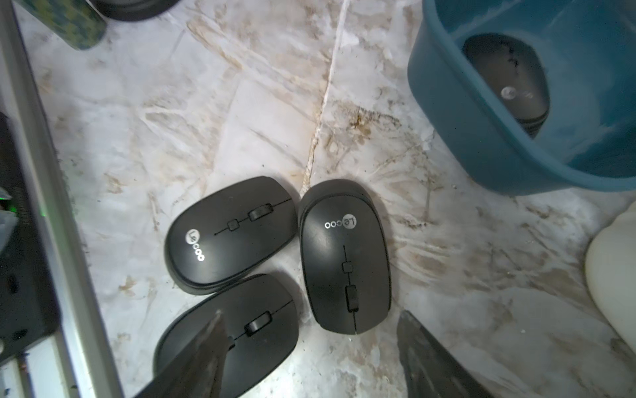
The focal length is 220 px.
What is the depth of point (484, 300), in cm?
15.9
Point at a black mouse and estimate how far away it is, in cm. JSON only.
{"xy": [343, 245], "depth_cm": 14.2}
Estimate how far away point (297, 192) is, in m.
0.180
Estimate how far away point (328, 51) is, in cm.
20.6
